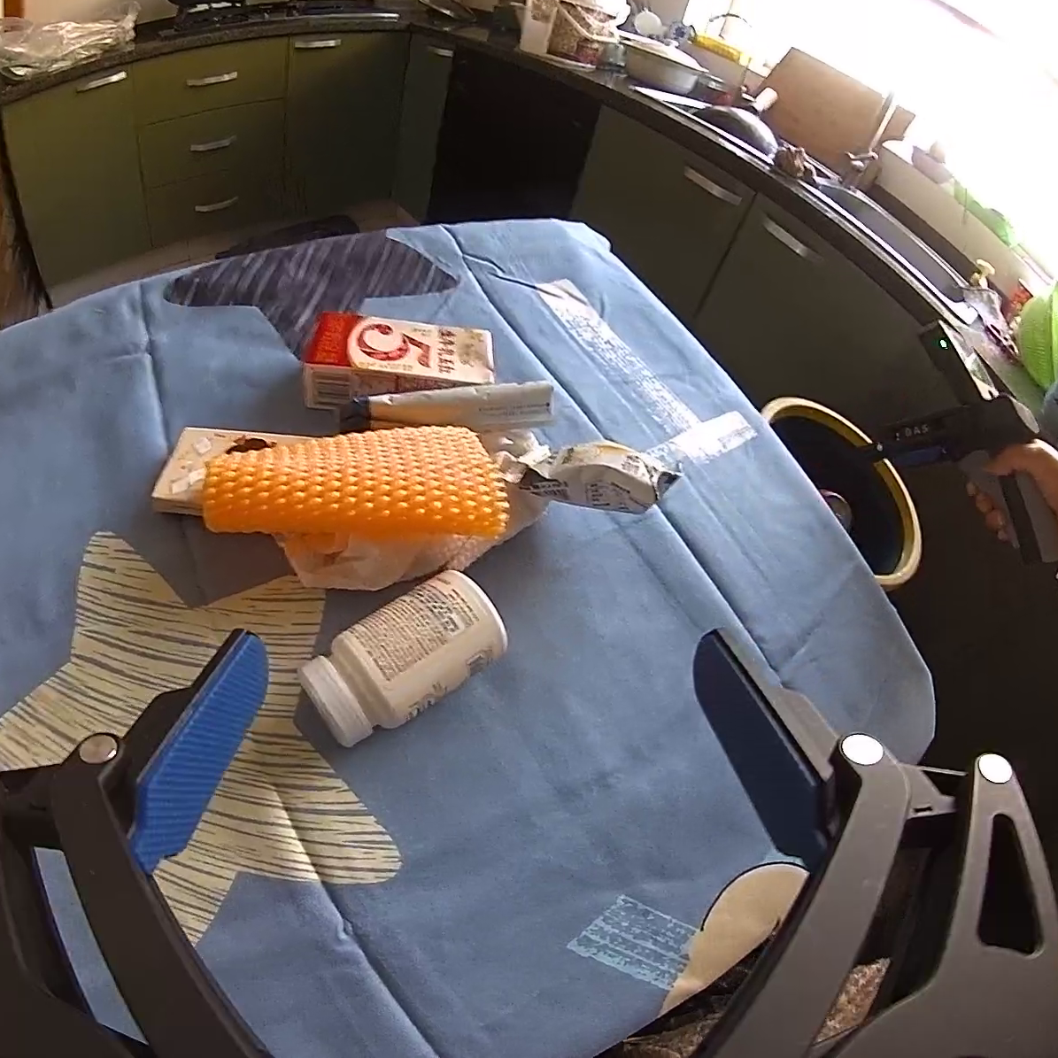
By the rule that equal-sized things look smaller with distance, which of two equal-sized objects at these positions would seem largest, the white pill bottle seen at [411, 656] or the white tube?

the white pill bottle

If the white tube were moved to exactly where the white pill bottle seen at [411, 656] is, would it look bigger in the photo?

yes

